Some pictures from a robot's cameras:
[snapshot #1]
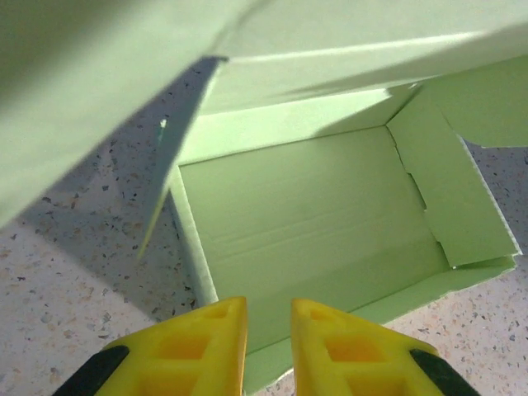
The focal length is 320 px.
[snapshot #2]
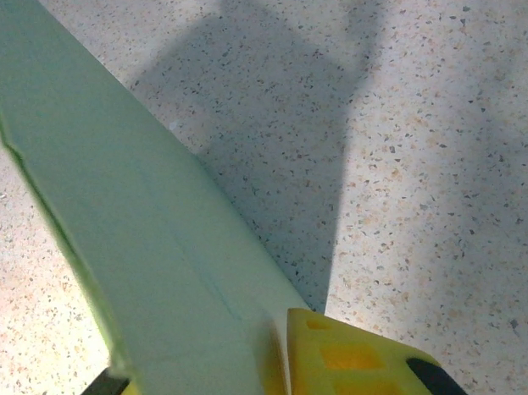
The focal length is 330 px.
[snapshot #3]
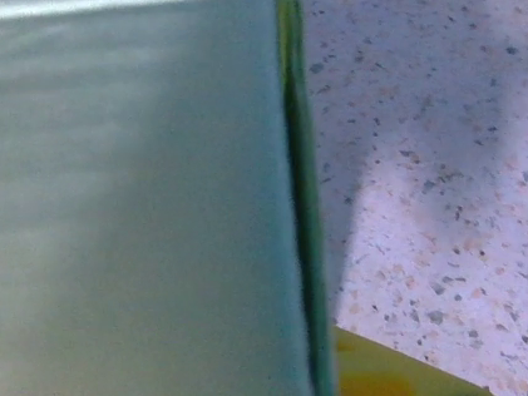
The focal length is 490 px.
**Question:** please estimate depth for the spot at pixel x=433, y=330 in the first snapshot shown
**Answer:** about 17.6 centimetres

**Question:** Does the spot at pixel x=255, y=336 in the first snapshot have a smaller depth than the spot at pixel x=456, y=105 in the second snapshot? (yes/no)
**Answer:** yes

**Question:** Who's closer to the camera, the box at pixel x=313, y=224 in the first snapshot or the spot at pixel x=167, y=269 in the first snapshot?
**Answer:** the spot at pixel x=167, y=269 in the first snapshot

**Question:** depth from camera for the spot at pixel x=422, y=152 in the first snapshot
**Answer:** about 19.2 centimetres

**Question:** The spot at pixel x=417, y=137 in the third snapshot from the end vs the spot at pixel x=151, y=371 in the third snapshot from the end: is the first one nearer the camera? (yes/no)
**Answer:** no

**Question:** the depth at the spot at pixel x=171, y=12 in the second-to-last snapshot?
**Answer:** about 30.3 centimetres

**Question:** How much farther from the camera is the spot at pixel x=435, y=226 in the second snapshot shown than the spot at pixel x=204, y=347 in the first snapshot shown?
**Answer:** 11.6 centimetres

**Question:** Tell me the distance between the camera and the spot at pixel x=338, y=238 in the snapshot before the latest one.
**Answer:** about 20.1 centimetres

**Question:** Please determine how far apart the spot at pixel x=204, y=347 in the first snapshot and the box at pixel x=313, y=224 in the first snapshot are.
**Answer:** about 11.8 centimetres

